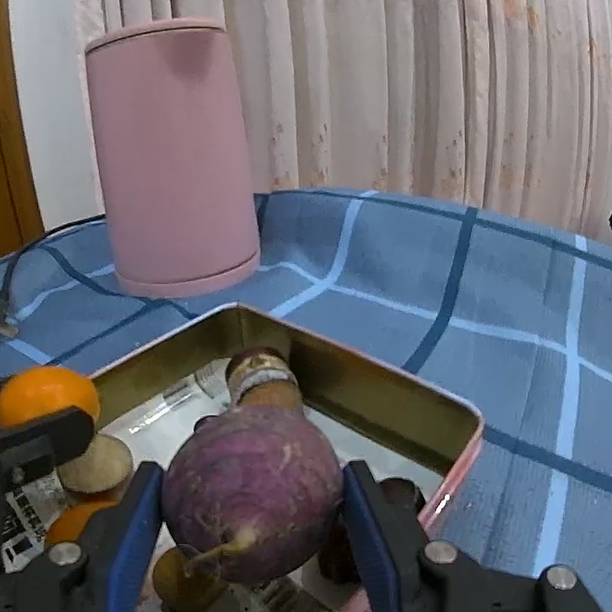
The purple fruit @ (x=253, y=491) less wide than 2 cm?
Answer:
no
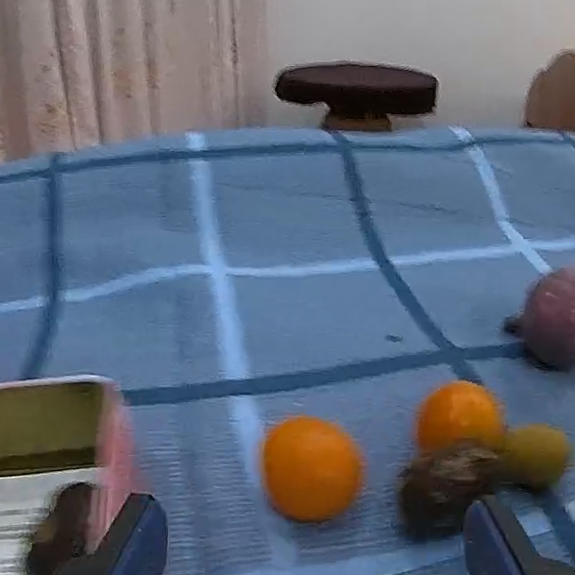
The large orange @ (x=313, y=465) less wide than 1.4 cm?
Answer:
no
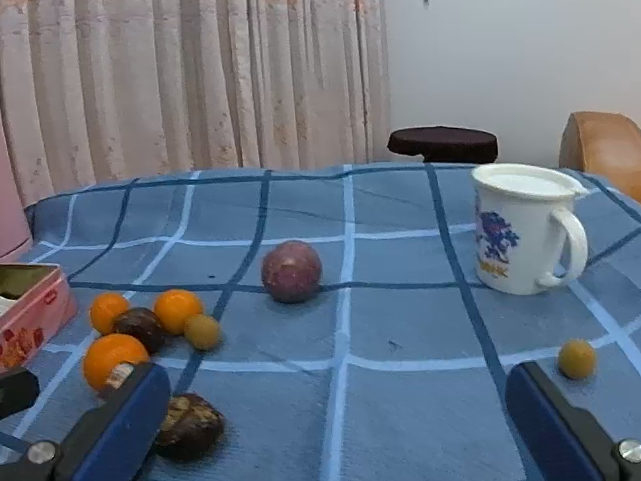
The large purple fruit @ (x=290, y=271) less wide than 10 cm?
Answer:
yes
